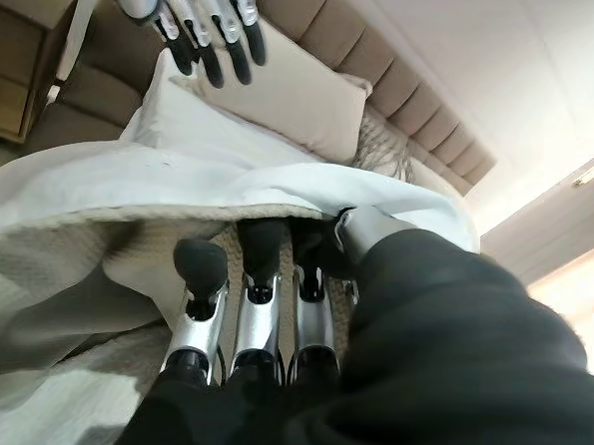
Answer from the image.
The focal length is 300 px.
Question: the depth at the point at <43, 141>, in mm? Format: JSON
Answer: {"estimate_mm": 576}

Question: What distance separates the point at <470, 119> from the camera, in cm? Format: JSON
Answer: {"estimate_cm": 168.9}

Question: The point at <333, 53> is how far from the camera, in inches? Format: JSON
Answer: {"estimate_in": 43.0}

